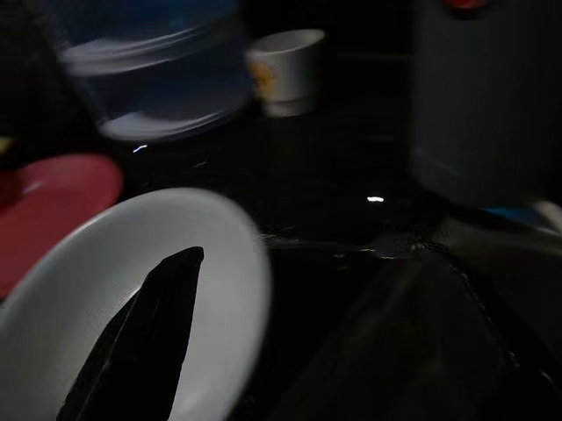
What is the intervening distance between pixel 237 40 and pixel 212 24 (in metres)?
0.047

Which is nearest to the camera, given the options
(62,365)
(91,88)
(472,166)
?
(62,365)

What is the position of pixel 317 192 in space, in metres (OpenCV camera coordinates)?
(0.030, -0.010, 0.290)

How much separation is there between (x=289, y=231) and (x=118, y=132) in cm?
29.0

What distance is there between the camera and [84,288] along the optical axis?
205 mm

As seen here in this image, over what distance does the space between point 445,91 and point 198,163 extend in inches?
9.14

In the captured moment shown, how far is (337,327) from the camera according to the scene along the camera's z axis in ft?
0.672

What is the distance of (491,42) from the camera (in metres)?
0.185

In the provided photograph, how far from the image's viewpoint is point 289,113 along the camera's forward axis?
406 millimetres

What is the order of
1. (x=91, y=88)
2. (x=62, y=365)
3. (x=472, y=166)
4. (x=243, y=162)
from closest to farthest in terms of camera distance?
(x=62, y=365) → (x=472, y=166) → (x=243, y=162) → (x=91, y=88)

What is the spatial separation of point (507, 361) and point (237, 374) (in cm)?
8.4

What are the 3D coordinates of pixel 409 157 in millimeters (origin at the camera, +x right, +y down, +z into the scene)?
(110, -41, 303)

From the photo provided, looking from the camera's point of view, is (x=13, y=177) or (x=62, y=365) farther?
(x=13, y=177)

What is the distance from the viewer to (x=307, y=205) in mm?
280

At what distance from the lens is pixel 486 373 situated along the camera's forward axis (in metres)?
0.069

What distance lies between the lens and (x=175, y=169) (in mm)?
358

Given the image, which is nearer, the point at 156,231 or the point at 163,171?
the point at 156,231

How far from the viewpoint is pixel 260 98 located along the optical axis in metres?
0.453

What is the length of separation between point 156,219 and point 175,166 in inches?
6.60

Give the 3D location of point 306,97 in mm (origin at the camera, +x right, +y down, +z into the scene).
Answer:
(30, -121, 400)

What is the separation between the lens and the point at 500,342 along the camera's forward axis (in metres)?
0.067

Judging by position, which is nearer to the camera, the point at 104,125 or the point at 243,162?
the point at 243,162

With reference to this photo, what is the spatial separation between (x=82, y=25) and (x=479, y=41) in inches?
15.31
